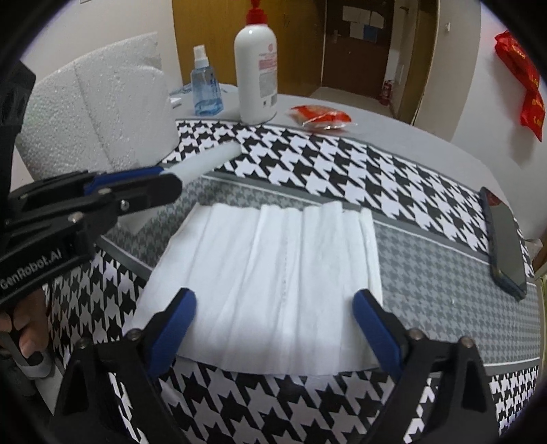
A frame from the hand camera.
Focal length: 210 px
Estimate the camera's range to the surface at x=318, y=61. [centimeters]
237.4 cm
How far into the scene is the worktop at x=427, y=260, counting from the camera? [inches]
5.3 in
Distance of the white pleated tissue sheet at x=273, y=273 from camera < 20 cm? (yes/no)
yes
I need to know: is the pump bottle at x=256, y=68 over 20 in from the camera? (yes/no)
no
